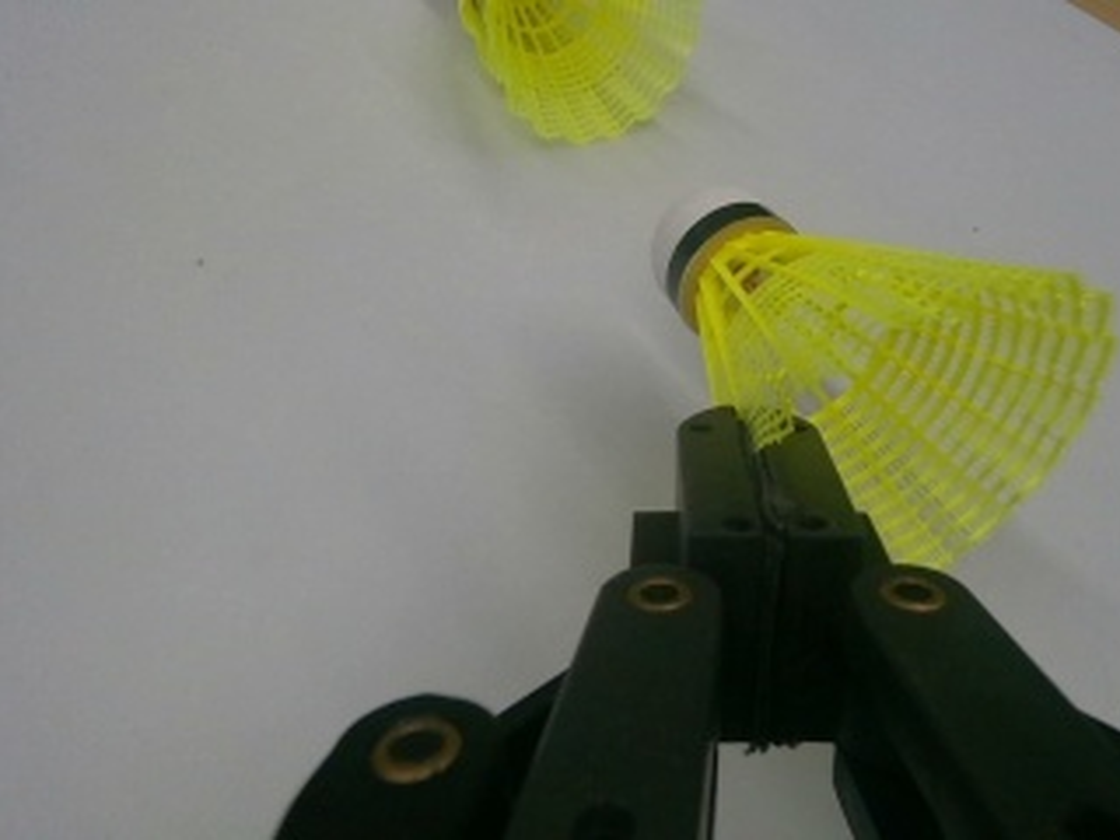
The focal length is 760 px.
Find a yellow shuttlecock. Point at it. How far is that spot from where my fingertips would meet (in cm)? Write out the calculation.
Where the fingertips would meet: pixel (737, 464), depth ≈ 11.2 cm
Yellow shuttlecock: pixel (582, 57), depth ≈ 23.9 cm
Ahead = object depth − fingertip depth = 23.9 − 11.2 = 12.7 cm
Right of the fingertips ≈ -3.9 cm
Down from the fingertips ≈ -12.0 cm
Total distance = √(ahead² + right² + down²) = √(12.7² + (-3.9)² + (-12.0)²) = 17.9 cm
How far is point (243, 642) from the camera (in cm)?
13.2
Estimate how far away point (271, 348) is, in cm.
16.7
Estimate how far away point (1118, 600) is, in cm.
16.4
